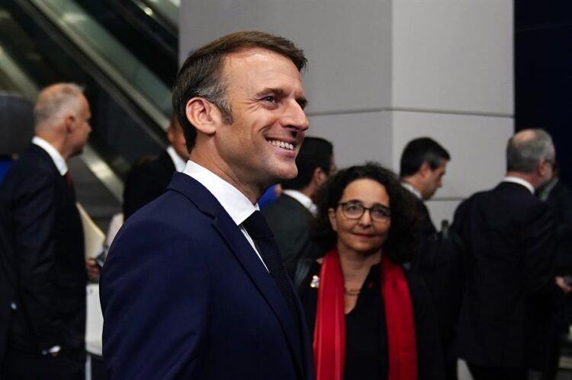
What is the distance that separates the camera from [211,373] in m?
1.74

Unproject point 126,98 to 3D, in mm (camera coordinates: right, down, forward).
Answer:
(-1732, -997, 10859)

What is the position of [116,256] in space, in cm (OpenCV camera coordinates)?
(-30, 12, 177)

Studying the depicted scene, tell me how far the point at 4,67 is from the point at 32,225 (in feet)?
25.1

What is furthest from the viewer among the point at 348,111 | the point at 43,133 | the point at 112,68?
the point at 112,68

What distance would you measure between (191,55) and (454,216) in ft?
12.1

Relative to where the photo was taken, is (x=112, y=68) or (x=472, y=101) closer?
(x=472, y=101)

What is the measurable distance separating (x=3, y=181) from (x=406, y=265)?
202cm

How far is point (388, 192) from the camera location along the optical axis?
3732 millimetres

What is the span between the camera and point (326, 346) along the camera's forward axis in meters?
3.39

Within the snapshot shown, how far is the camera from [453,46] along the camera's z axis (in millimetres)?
5953

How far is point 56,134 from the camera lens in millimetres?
4652

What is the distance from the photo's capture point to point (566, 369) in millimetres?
6684

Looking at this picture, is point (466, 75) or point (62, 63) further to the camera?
point (62, 63)

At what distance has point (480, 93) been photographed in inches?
242

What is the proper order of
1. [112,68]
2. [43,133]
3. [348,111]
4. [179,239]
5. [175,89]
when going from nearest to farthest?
[179,239] → [175,89] → [43,133] → [348,111] → [112,68]

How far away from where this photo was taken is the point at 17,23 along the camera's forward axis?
11898mm

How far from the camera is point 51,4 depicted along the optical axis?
1191 cm

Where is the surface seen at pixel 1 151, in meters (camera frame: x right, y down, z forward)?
(-2.31, -0.31, 8.10)

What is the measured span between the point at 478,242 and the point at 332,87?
4.51 ft

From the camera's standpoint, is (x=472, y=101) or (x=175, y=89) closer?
(x=175, y=89)

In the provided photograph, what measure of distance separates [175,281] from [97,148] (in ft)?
30.5

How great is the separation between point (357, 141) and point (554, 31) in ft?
8.00
